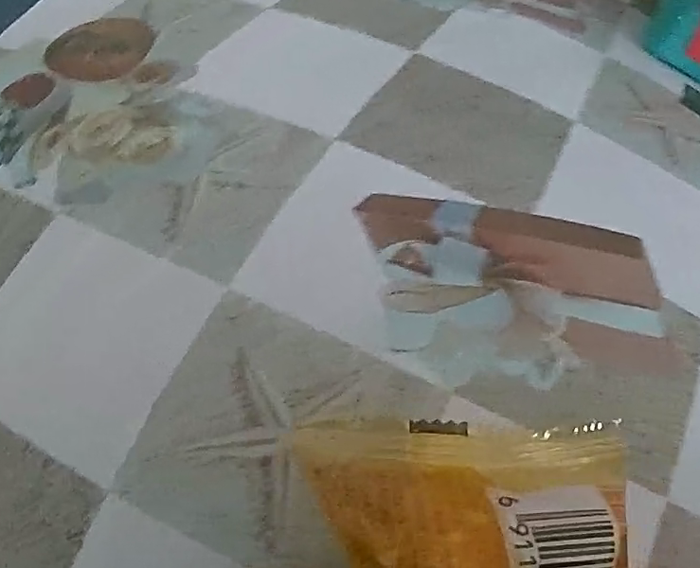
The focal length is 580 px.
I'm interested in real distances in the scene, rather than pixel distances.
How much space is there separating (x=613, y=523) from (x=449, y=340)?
7.2 cm

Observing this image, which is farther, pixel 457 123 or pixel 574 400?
pixel 457 123

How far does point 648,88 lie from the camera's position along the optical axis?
22.6 cm

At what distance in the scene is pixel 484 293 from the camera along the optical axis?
6.33 inches

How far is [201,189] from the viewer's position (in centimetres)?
17.4

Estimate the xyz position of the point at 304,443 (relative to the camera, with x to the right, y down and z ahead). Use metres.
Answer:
(-0.011, 0.038, 0.136)

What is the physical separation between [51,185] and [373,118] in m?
0.109

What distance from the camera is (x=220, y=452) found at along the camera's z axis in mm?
134

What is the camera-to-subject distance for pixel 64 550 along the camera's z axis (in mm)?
119

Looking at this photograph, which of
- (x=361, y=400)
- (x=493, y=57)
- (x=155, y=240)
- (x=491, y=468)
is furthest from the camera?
(x=493, y=57)

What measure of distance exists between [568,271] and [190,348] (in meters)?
0.110

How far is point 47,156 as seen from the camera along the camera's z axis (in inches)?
7.14

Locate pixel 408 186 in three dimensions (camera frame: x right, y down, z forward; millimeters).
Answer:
(17, -30, 179)

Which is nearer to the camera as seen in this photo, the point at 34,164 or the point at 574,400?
the point at 574,400

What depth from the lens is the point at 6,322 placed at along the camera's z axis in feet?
0.491

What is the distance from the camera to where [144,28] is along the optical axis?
22.0cm

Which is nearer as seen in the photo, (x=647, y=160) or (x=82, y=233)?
(x=82, y=233)

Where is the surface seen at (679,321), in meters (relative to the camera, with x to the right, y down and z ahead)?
(0.102, 0.007, 0.162)

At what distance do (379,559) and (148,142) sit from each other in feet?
0.499

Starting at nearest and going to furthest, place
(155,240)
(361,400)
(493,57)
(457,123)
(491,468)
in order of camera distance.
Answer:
(491,468)
(361,400)
(155,240)
(457,123)
(493,57)

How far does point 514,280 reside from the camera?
6.46 inches

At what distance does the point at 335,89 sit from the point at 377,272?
0.079 meters

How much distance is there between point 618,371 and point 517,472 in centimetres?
7.3
